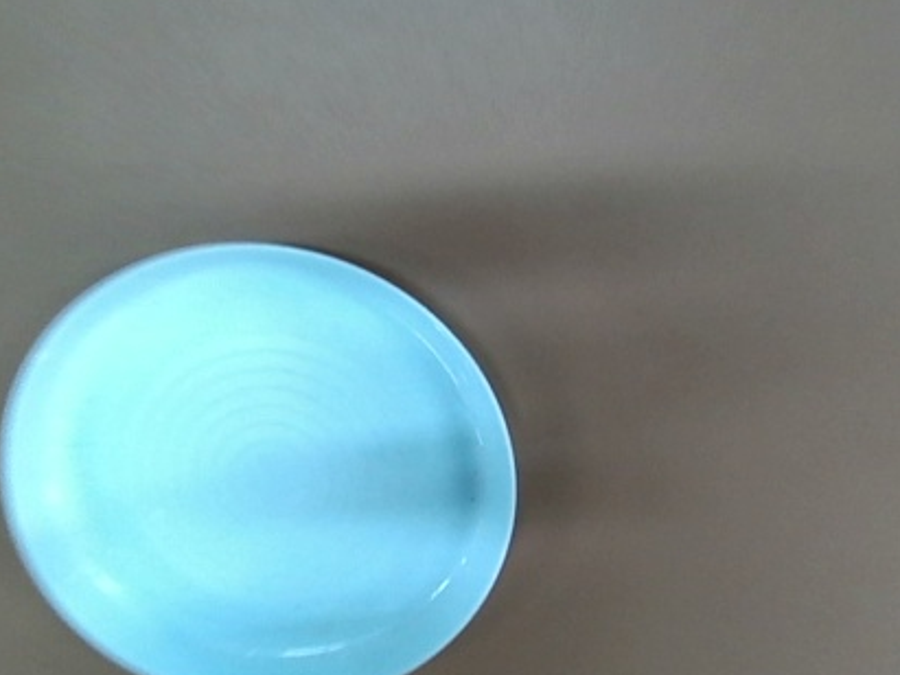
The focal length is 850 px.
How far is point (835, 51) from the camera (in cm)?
28.5
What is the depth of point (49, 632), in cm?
34.5
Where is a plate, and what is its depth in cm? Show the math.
Location: (259, 459)
Opposite edges: (1, 475), (513, 475)
Apparent size = 513 - 1 = 512 px
Actual size ≈ 19.1 cm
Depth = focal length * actual size / apparent size = 850 * 19.1 / 512 = 31.7 cm
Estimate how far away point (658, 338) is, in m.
0.316
